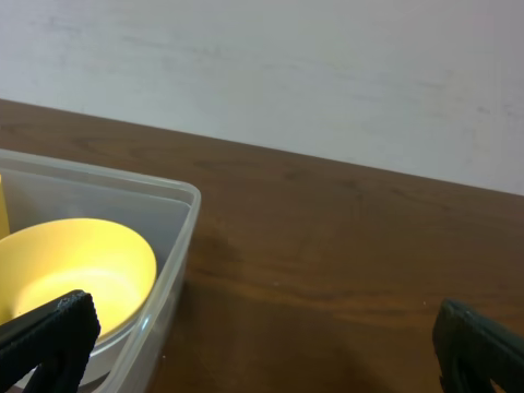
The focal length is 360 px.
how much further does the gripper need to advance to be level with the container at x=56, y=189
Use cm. 19.0 centimeters.
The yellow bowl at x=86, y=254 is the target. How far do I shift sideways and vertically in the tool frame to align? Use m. Left: 0.140 meters, down: 0.090 meters.
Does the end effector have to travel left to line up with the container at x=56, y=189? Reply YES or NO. YES.
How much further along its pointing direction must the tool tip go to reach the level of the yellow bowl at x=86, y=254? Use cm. 16.5 centimeters.
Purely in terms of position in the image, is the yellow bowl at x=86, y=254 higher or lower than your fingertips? Higher.
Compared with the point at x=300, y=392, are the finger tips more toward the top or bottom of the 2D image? Top.
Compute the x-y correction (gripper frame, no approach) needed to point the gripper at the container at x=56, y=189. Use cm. Left: 16.7 centimeters, down: 4.4 centimeters.
